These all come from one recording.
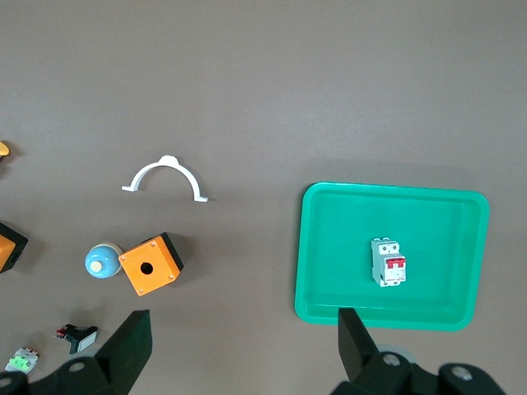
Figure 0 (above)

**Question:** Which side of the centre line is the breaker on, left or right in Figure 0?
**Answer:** Right

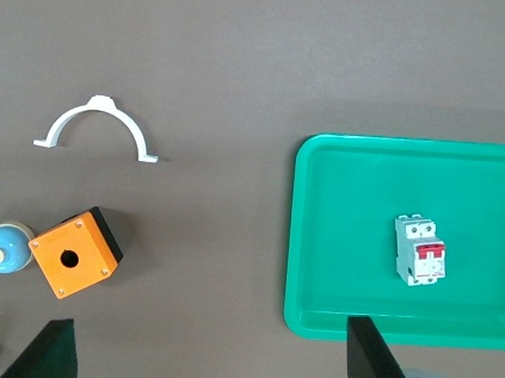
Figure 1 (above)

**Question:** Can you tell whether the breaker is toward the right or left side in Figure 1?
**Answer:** Right

